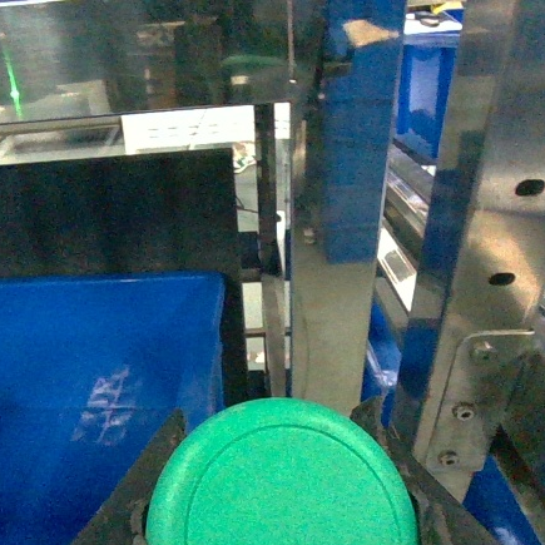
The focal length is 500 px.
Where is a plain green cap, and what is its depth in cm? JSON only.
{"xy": [280, 501], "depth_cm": 7.1}
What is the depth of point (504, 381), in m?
0.293
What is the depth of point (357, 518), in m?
0.070
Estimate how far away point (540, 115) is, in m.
0.201
